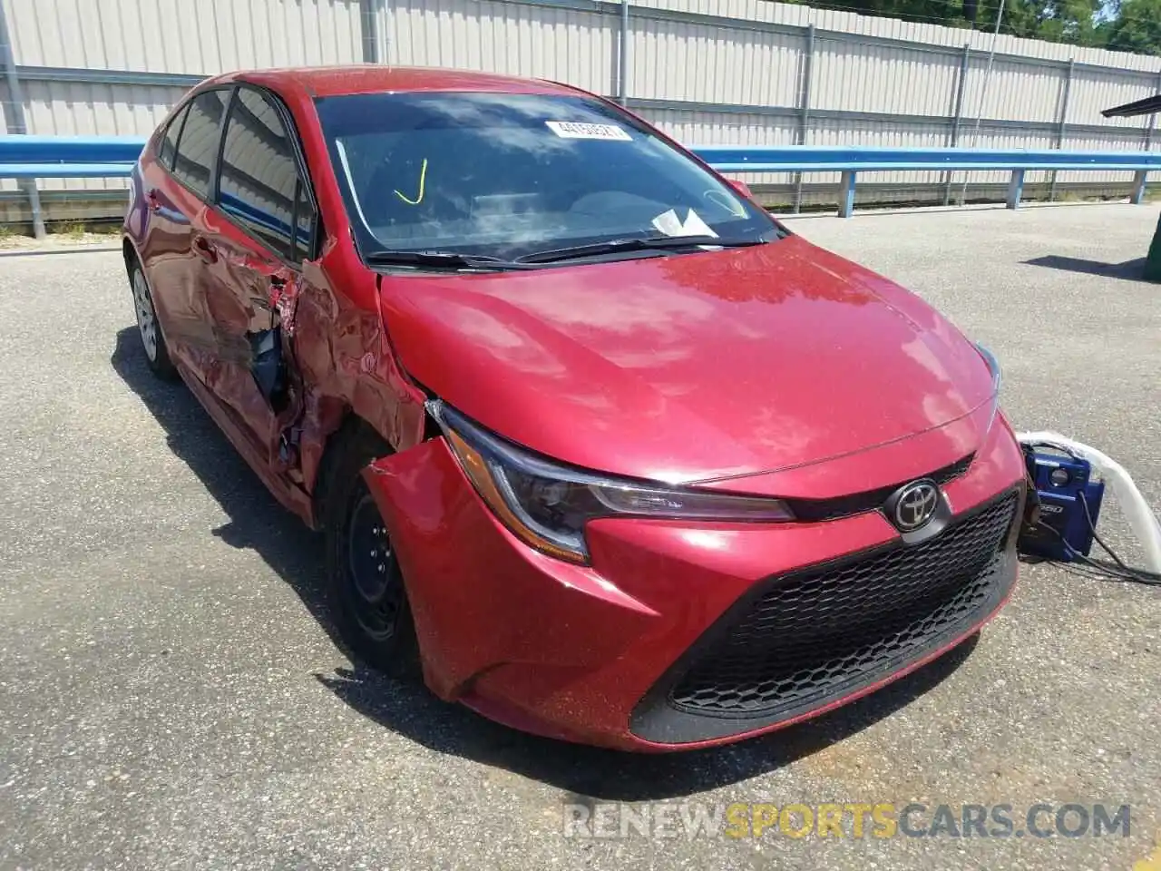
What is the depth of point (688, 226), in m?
3.338
